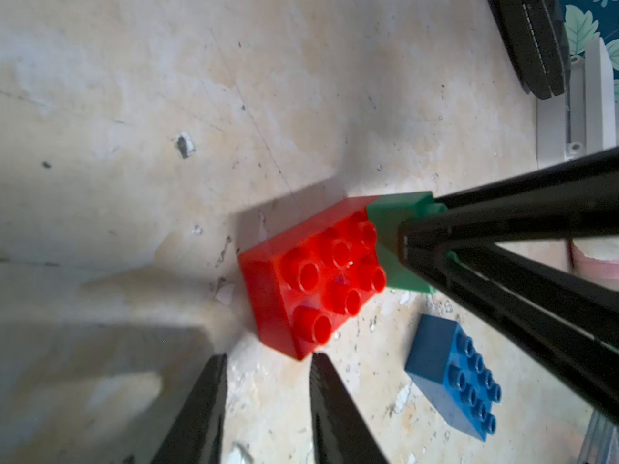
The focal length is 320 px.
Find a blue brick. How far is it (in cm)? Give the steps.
Position in the image: (446, 364)
Edges: (417, 329), (495, 427)
Span in the image = sqrt((495 - 417)^2 + (427 - 329)^2) = 125 px
True span ≈ 6.6 cm
Depth = focal length * true span / span in the image = 320 * 6.6 / 125 = 16.9 cm
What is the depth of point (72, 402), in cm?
7.7
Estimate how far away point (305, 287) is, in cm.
9.9
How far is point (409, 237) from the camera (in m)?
0.108
